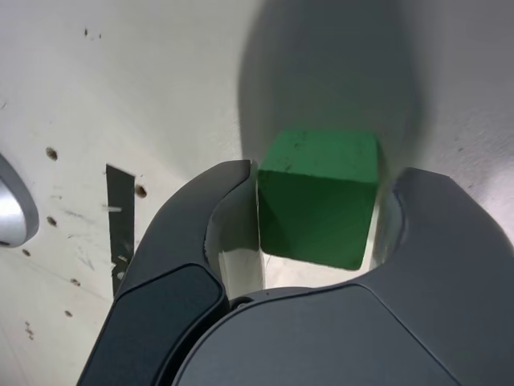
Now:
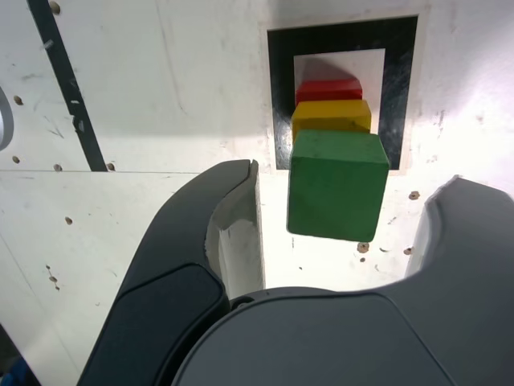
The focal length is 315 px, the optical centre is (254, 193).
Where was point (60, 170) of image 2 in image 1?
[78, 285]
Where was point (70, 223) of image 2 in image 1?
[69, 316]
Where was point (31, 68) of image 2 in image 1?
[82, 211]
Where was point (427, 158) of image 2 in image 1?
out of view
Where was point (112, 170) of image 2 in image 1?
hidden
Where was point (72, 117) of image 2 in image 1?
[113, 265]
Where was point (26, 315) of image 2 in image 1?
out of view
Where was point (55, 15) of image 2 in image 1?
[137, 196]
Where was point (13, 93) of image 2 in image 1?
[48, 214]
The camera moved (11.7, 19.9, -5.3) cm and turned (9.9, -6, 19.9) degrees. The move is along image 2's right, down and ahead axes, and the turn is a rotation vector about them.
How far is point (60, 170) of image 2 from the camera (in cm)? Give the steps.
In image 1: (78, 285)
Lens distortion: small
With the camera's turn undone = (78, 285) rotated by (-9.9, 6, -19.9) degrees = (158, 393)
Disparity in y = 393 − 170 = 223 px
Pixels from centre = 393 − 193 = 200 px
Depth = (focal length × move down − pixels from centre × move ahead) / disparity = (315 × 19.9 − 200 × (-5.3)) / 223 = (6268.5 − (-1060)) / 223 = 7328.5 / 223 = 32.9 cm
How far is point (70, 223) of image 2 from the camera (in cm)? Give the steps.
In image 1: (69, 316)
Lens distortion: small
With the camera's turn undone = (69, 316) rotated by (-9.9, 6, -19.9) degrees = (158, 430)
Disparity in y = 430 − 223 = 207 px
Pixels from centre = 430 − 193 = 237 px
Depth = (focal length × move down − pixels from centre × move ahead) / disparity = (315 × 19.9 − 237 × (-5.3)) / 207 = (6268.5 − (-1256.1)) / 207 = 7524.6 / 207 = 36.4 cm
